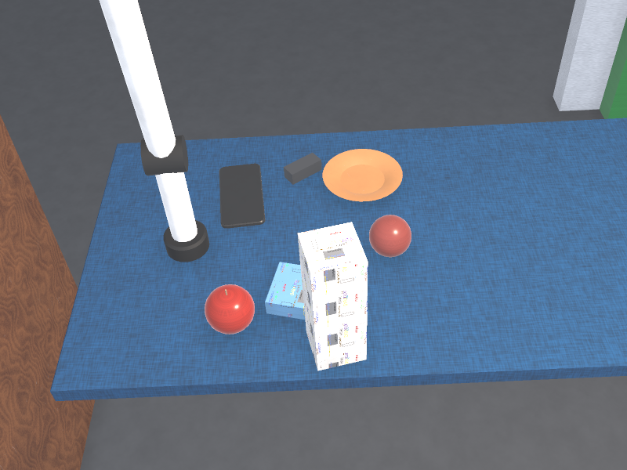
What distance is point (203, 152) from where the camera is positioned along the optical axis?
1332mm

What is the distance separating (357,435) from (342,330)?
82.0 cm

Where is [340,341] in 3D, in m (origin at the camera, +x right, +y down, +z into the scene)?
(0.036, 0.143, 0.948)

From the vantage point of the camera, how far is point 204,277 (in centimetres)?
111.4

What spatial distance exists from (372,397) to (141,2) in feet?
7.414

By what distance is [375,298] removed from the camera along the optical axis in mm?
1070

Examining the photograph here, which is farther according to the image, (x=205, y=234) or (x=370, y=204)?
(x=370, y=204)

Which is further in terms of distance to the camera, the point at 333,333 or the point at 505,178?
the point at 505,178

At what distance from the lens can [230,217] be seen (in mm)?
1195

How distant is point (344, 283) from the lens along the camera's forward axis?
863mm

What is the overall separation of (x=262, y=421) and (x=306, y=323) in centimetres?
77.6

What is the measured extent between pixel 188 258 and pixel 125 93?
1757mm

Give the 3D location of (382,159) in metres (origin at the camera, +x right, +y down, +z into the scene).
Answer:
(0.125, -0.136, 1.275)

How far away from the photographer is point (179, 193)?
3.453ft

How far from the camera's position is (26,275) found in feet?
4.600

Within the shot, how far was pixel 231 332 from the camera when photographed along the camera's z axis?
1.009 m

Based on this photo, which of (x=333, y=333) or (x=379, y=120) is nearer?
(x=333, y=333)
